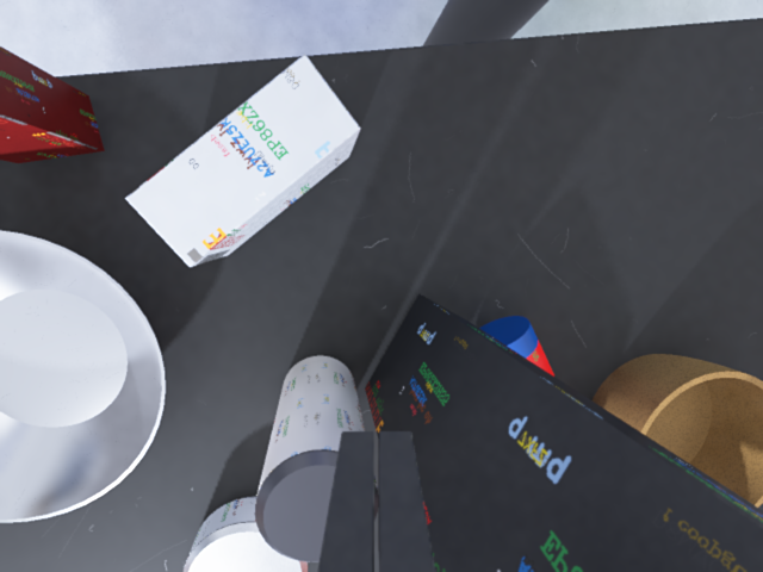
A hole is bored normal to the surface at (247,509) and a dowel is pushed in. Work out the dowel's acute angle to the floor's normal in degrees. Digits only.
90
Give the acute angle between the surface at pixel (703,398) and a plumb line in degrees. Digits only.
89
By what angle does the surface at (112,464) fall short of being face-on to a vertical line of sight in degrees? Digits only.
50
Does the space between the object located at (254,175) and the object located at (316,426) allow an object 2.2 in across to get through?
Yes
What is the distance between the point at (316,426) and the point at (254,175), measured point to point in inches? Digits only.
4.9
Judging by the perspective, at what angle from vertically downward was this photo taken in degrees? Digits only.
12
